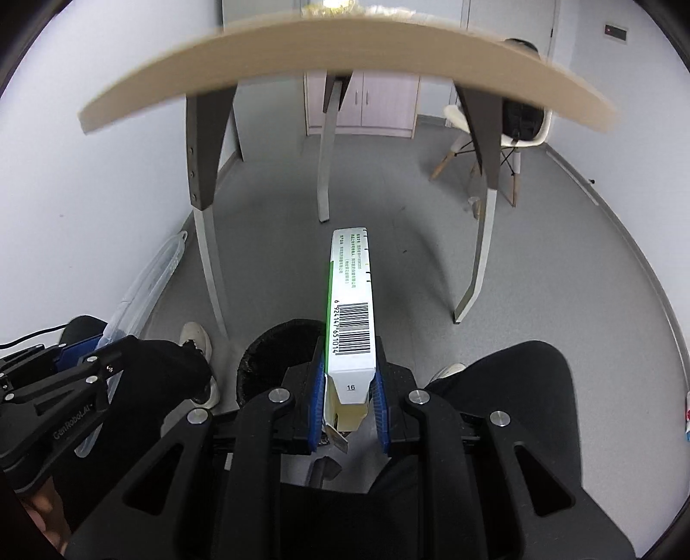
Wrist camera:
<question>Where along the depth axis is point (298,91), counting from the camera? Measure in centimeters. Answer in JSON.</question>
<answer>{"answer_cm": 123.2}</answer>
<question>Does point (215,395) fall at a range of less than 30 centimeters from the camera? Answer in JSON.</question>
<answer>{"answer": false}</answer>
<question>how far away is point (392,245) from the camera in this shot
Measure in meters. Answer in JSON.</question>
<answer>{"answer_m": 1.038}</answer>
